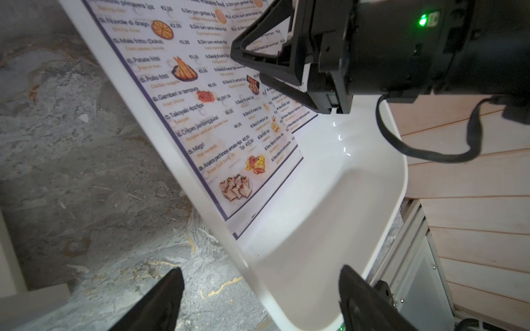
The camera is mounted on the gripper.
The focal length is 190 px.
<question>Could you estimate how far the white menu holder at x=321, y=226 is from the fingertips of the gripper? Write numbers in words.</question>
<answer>sixteen centimetres</answer>
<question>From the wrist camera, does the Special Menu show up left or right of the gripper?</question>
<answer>left</answer>
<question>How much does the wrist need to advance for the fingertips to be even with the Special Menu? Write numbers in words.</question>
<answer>twelve centimetres</answer>
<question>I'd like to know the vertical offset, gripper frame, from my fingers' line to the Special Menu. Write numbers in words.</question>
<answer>up: four centimetres</answer>
